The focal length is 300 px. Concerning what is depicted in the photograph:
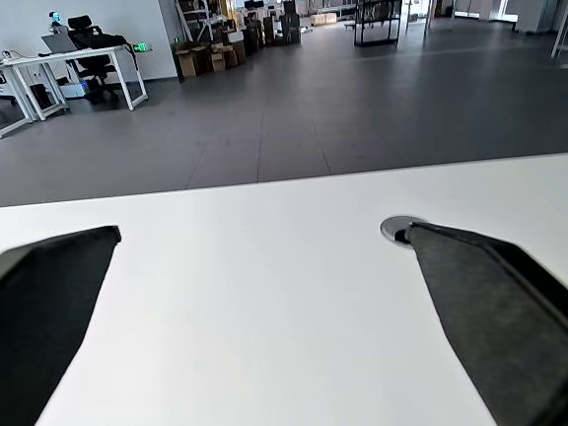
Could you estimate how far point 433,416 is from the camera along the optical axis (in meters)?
0.21

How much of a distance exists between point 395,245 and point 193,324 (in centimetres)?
25.0

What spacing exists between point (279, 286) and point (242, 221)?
0.14 meters

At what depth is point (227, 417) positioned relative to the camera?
22.2 centimetres

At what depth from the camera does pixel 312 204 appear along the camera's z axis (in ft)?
1.51

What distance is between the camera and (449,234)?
3.11 inches

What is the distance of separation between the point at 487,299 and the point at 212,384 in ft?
0.80

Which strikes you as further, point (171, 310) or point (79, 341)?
point (171, 310)

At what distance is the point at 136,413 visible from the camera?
0.760ft

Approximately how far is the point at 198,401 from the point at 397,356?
0.17m

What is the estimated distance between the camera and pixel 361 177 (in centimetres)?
51.3

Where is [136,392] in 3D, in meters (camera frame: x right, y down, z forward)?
(-0.124, 0.152, 0.246)

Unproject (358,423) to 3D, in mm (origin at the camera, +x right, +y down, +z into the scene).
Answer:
(54, 152, 208)

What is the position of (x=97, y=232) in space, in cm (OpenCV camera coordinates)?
(-5.8, 0.6, 9.3)

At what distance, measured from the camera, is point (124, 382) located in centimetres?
25.5

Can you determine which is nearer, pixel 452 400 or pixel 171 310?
pixel 452 400

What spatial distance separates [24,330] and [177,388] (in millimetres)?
223

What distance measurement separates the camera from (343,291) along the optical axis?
0.31 meters

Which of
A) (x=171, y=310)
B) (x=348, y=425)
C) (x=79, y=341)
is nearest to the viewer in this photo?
(x=79, y=341)

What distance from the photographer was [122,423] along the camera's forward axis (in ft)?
0.74

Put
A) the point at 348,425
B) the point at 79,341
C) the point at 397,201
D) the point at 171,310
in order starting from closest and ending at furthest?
the point at 79,341, the point at 348,425, the point at 171,310, the point at 397,201

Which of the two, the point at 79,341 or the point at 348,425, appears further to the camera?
the point at 348,425

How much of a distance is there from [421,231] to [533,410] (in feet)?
0.17
